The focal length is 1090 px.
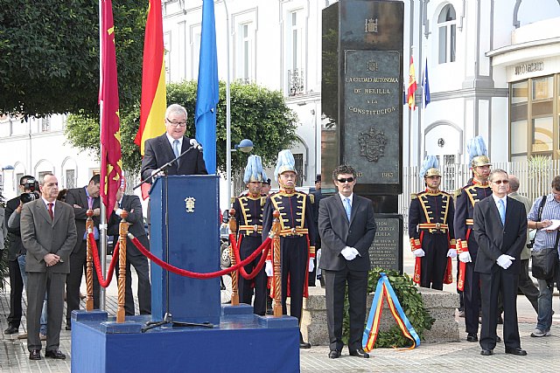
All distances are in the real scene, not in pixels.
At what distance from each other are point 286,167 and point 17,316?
13.3 feet

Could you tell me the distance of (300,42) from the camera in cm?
3838

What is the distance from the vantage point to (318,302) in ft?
40.3

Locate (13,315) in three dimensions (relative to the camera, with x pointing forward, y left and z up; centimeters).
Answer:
(1386, 338, -164)

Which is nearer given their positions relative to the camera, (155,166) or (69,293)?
(155,166)

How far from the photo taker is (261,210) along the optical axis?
14.4 meters

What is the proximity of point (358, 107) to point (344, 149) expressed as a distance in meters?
0.52

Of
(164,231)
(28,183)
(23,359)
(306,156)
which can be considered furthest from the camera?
(306,156)

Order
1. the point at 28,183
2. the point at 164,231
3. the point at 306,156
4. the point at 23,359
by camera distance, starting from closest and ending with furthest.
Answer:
the point at 164,231
the point at 23,359
the point at 28,183
the point at 306,156

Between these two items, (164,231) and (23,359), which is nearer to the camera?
(164,231)

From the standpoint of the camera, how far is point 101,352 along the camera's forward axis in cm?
833

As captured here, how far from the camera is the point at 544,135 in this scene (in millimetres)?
31125

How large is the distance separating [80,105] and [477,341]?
738cm

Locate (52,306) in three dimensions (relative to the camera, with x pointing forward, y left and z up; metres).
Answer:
(11.58, 2.40, -1.27)

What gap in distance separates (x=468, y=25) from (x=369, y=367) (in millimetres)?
22920

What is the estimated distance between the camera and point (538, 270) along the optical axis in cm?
1298

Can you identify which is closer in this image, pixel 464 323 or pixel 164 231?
pixel 164 231

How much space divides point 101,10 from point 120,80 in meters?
3.36

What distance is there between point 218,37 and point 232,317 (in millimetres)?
32671

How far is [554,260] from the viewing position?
510 inches

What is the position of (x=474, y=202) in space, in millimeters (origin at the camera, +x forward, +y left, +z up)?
(13164, -2345, -190)

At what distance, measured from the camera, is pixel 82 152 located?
161 feet

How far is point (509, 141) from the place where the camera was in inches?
1280
